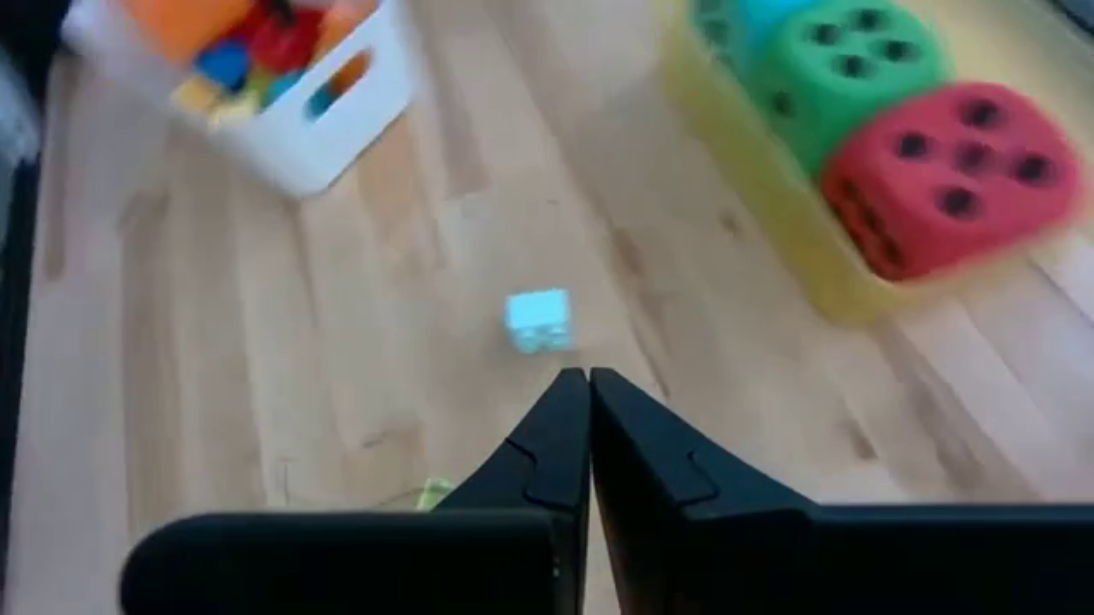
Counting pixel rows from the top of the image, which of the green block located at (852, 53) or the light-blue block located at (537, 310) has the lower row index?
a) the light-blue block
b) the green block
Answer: b)
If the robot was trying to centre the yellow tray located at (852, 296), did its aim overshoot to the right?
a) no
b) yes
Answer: a)
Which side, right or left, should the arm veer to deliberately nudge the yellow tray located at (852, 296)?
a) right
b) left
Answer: a)
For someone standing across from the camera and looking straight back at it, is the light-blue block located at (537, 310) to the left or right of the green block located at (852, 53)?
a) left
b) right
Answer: b)
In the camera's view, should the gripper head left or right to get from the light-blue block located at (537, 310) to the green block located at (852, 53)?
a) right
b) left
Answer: a)
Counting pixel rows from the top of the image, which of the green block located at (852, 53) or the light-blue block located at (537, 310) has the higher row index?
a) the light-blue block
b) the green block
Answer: a)
